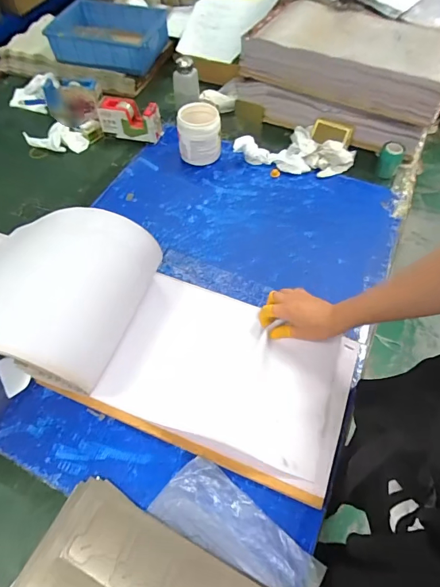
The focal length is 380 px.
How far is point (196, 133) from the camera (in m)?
0.83
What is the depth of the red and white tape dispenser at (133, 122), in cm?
91.5
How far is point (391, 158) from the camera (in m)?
0.85
